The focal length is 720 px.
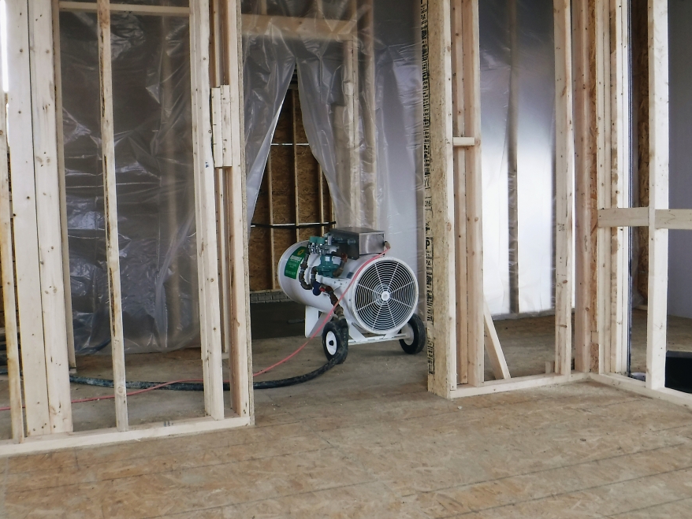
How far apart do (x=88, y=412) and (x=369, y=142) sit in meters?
3.28

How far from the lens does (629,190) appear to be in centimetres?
426

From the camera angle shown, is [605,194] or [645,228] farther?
[645,228]

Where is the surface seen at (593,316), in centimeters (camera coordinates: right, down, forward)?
(149, 35, 438)

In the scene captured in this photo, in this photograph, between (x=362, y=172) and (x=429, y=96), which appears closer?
(x=429, y=96)

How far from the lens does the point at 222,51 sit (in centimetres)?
349

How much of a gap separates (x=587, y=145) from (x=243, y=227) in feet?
7.03

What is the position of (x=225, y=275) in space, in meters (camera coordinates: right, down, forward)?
(-0.64, 0.08, 3.87)

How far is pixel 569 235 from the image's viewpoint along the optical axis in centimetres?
427

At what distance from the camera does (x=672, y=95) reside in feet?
22.2

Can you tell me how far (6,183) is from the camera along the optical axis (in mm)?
3107

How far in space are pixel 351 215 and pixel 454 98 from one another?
2106 mm

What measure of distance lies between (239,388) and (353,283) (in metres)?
1.46

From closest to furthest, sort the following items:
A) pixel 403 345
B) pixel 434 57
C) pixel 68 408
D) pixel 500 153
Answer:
1. pixel 68 408
2. pixel 434 57
3. pixel 403 345
4. pixel 500 153

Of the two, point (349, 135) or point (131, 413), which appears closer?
point (131, 413)

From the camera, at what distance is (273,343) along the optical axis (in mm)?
5892

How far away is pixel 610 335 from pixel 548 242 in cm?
268

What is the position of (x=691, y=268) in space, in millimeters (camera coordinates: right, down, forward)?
(3183, 88, 6693)

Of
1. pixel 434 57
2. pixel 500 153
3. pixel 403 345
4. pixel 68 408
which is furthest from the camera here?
pixel 500 153

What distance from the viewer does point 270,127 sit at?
5501mm

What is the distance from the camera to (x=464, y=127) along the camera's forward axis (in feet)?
13.2

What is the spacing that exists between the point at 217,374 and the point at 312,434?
550mm

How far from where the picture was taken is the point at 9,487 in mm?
2807
